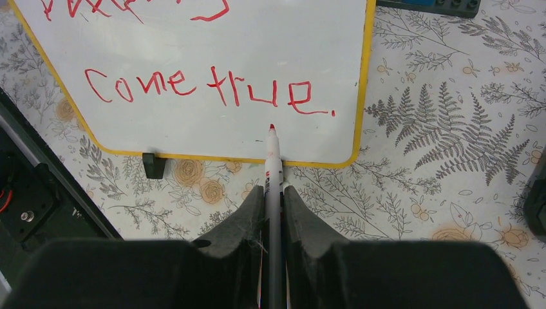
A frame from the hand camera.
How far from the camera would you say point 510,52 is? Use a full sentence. From where the picture was taken, point 510,52 is about 29.1 centimetres away.
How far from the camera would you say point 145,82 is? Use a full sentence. From where the picture was taken, point 145,82 is about 25.8 centimetres away.
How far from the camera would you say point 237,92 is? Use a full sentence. From where the picture was taken, point 237,92 is about 24.6 centimetres away.
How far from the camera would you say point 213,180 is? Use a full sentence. From where the picture was taken, point 213,180 is about 32.4 centimetres away.
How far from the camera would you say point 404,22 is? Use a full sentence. From where the picture was taken, point 404,22 is about 32.1 centimetres away.
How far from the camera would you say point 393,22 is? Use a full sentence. From where the picture was taken, point 393,22 is about 32.3 centimetres away.
